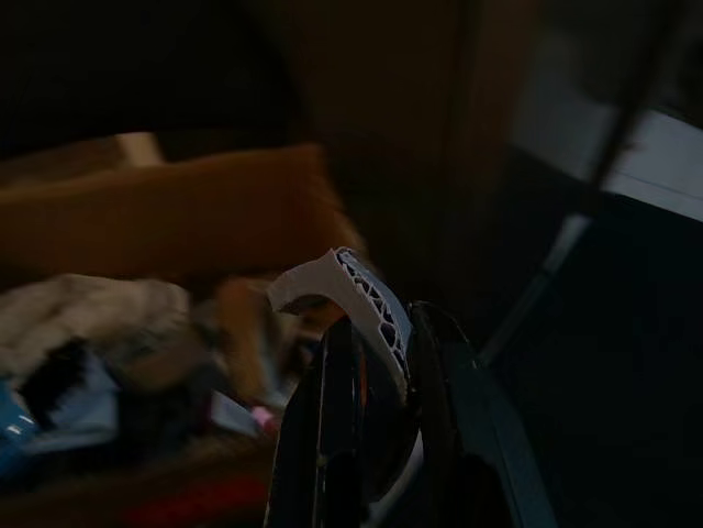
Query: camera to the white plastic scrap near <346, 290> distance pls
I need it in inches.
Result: 4.0 inches.
